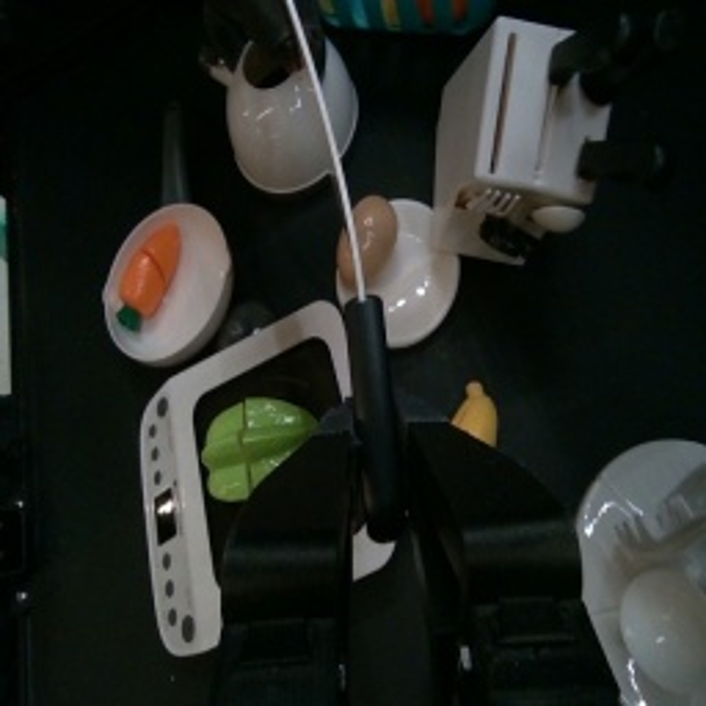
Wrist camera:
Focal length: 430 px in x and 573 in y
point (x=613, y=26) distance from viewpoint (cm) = 17.6
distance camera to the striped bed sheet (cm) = Not found.
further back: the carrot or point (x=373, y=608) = carrot
